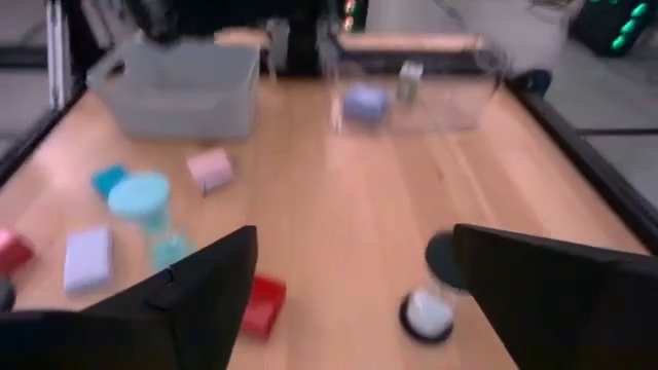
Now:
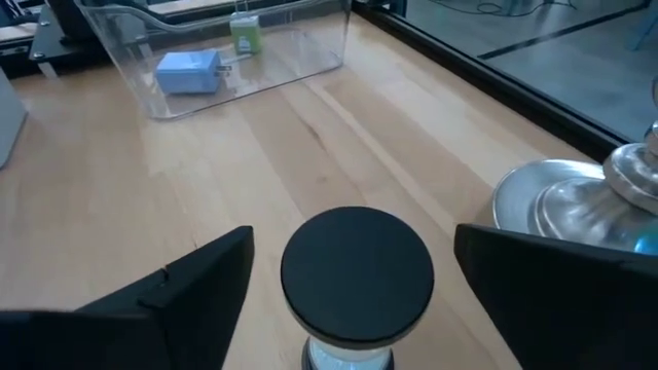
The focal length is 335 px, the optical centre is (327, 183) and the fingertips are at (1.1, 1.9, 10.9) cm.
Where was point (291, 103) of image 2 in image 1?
[429, 146]
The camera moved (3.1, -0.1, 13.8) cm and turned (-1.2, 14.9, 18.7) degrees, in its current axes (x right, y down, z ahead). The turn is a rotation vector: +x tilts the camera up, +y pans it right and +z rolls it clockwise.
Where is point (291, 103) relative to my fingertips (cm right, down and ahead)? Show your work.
In image 1: (429, 146)
Lens distortion: small
Corrected for the turn = (429, 146) rotated by (1.2, -14.9, -18.7) degrees = (323, 125)
Parallax in x = 323 - 291 = 32 px
Pixels from centre = 323 - 327 = -4 px
Depth = (focal length * move right - pixels from centre * move ahead) / parallax = (335 * 3.1 - (-4) * 13.8) / 32 = (1038.5 - (-55.2)) / 32 = 1093.7 / 32 = 34.2 cm
Right of the camera = (x - centre x) * depth / focal length = (291 - 327) * 34.2 / 335 = -3.7 cm
Down from the camera = (y - centre y) * depth / focal length = (103 - 183) * 34.2 / 335 = -8.2 cm
Offset = (right, down, depth) - fingertips = (-3.7, -8.2, 34.2) - (1.1, 1.9, 10.9) = (-4.8, -10.1, 23.3) cm
Is that point where the fingertips would close? no
